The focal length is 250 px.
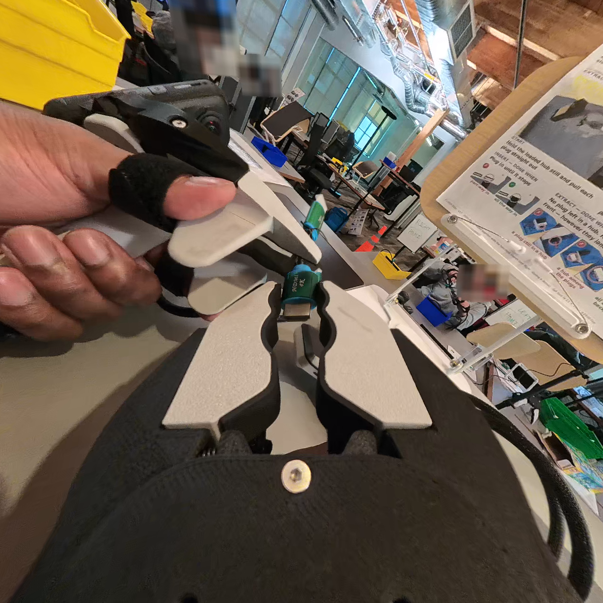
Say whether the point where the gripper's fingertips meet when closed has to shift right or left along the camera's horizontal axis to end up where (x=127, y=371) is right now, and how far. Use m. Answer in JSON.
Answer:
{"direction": "left", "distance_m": 0.104}

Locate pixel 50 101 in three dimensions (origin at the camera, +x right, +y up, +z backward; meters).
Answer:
(-0.142, 0.113, -0.143)

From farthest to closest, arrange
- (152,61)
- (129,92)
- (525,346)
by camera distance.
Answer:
(152,61) > (525,346) > (129,92)

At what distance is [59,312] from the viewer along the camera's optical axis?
0.116 metres

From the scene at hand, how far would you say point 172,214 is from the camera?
110 mm

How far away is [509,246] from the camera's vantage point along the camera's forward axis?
0.327m

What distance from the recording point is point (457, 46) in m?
3.188

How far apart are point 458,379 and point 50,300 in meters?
0.469

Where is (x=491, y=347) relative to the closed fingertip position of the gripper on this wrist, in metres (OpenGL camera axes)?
(0.267, -0.073, -0.210)

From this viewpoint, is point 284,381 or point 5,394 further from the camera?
point 284,381

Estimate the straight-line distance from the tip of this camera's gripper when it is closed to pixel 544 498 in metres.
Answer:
0.428

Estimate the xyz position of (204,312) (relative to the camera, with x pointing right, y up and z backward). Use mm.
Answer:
(-57, -7, -150)

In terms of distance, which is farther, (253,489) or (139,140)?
(139,140)

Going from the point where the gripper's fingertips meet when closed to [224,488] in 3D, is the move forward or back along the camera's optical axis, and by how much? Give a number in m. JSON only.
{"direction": "back", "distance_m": 0.096}

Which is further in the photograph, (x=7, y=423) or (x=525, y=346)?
(x=525, y=346)

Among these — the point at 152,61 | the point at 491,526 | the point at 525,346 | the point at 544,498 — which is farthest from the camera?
the point at 152,61

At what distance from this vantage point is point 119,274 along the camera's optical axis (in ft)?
0.399

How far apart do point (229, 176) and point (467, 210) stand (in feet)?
1.157

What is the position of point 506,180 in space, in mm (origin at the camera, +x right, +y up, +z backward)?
(263, 156, -326)

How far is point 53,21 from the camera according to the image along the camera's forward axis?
0.725 ft

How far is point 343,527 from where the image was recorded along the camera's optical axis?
43 millimetres

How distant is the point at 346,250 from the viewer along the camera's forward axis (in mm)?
517

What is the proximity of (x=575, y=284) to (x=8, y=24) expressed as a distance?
61.2cm

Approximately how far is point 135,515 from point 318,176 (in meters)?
4.103

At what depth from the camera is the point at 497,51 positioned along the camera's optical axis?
4.049 meters

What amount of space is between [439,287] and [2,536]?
2469 mm

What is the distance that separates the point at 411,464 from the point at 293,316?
8.7 cm
